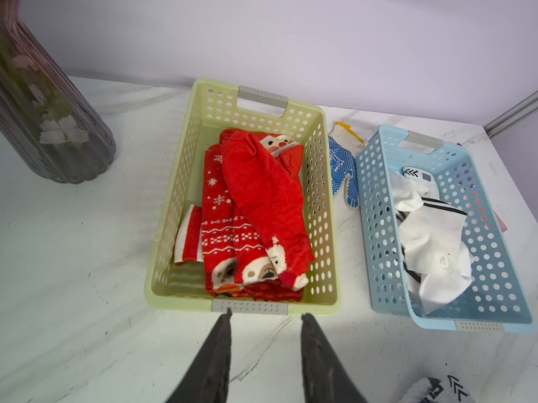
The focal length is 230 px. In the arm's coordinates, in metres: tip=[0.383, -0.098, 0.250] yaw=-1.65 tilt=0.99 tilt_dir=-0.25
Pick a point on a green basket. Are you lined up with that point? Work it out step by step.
Green basket: at (175, 195)
Going straight down, the gripper lands at: (224, 329)
Error right in the image ≈ -0.077 m
Error up in the image ≈ 0.133 m
Image right, in the arm's axes = (cos(yaw), sin(yaw)) = (cos(-1.65), sin(-1.65)) = (-0.079, -0.997)
Image up, in the arm's axes = (-sin(yaw), cos(yaw)) = (0.997, -0.079)
Move = error right * image right + error up * image up = -0.077 * (-0.079, -0.997) + 0.133 * (0.997, -0.079) = (0.139, 0.066) m
New position = tip + move = (0.383, -0.098) + (0.139, 0.066) = (0.522, -0.032) m
Length of the move = sqrt(0.139^2 + 0.066^2) = 0.154 m
Lined up (within 0.02 m)? 0.154 >= 0.02, so no
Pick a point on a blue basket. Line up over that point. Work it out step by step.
Blue basket: at (370, 244)
Going straight down, the gripper lands at: (224, 329)
Error right in the image ≈ 0.224 m
Error up in the image ≈ 0.115 m
Image right, in the arm's axes = (cos(yaw), sin(yaw)) = (cos(-1.65), sin(-1.65)) = (-0.079, -0.997)
Image up, in the arm's axes = (-sin(yaw), cos(yaw)) = (0.997, -0.079)
Move = error right * image right + error up * image up = 0.224 * (-0.079, -0.997) + 0.115 * (0.997, -0.079) = (0.097, -0.232) m
New position = tip + move = (0.383, -0.098) + (0.097, -0.232) = (0.480, -0.330) m
Length of the move = sqrt(0.097^2 + (-0.232)^2) = 0.251 m
Already lined up (within 0.02 m)? 0.251 >= 0.02, so no
